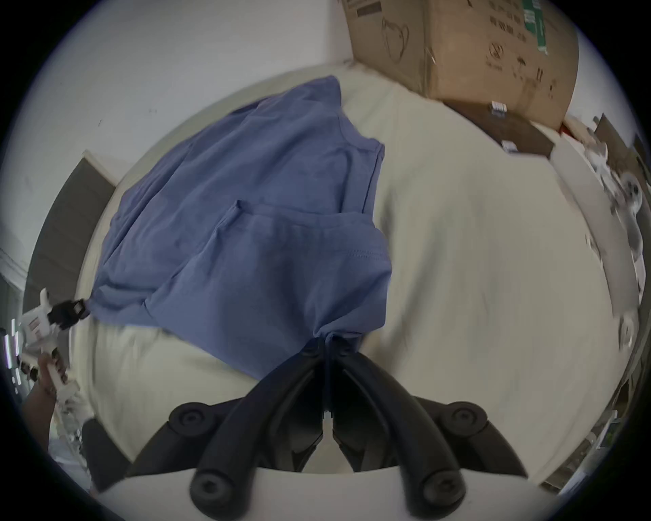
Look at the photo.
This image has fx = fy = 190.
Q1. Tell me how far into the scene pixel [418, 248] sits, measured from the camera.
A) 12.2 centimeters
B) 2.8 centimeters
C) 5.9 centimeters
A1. A

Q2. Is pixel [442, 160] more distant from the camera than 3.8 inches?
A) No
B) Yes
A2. B

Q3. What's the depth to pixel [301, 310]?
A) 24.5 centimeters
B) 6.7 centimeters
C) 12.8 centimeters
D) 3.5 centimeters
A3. C

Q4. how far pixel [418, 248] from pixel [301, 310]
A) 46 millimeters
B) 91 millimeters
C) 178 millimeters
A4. B

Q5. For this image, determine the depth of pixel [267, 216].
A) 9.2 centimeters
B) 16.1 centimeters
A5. B

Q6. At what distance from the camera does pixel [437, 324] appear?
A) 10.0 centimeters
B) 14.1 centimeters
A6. A

